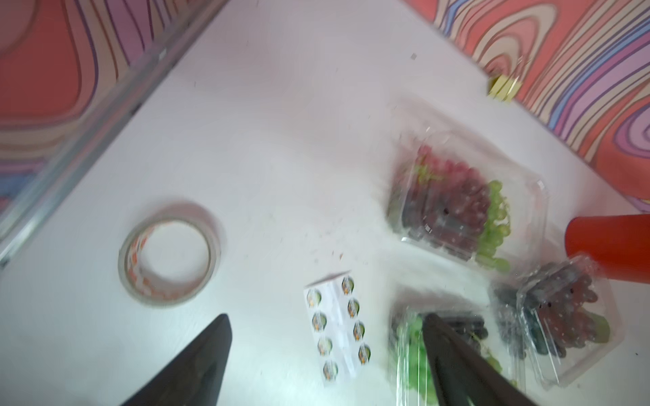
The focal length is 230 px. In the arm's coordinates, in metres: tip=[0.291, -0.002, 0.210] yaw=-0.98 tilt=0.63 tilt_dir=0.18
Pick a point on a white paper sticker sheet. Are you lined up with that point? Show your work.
White paper sticker sheet: at (338, 327)
Spot straight below the gripper: (281, 257)
Error right in the picture ~ 0.074 m
Error up in the picture ~ -0.087 m
Picture right, in the arm's axes = (cos(yaw), sin(yaw)) = (cos(-0.98), sin(-0.98)) = (0.557, -0.830)
Picture up, in the arm's axes = (-sin(yaw), cos(yaw)) = (0.830, 0.557)
Move = error right * picture right + error up * picture up = 0.074 * (0.557, -0.830) + (-0.087) * (0.830, 0.557) = (-0.031, -0.110) m
Target = tip + move = (0.291, -0.002) + (-0.031, -0.110) = (0.260, -0.112) m
Distance to move = sqrt((-0.031)**2 + (-0.110)**2) = 0.114 m
Lined up (within 0.02 m)? 0.114 >= 0.02, so no
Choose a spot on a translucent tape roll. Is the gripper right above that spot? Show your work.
Translucent tape roll: at (135, 259)
Spot straight below the gripper: (281, 257)
Error right in the picture ~ -0.157 m
Error up in the picture ~ 0.004 m
Picture right, in the arm's axes = (cos(yaw), sin(yaw)) = (cos(-0.98), sin(-0.98)) = (0.557, -0.830)
Picture up, in the arm's axes = (-sin(yaw), cos(yaw)) = (0.830, 0.557)
Move = error right * picture right + error up * picture up = -0.157 * (0.557, -0.830) + 0.004 * (0.830, 0.557) = (-0.084, 0.133) m
Target = tip + move = (0.291, -0.002) + (-0.084, 0.133) = (0.207, 0.131) m
Distance to move = sqrt((-0.084)**2 + 0.133**2) = 0.157 m
Lined up (within 0.02 m)? 0.157 >= 0.02, so no
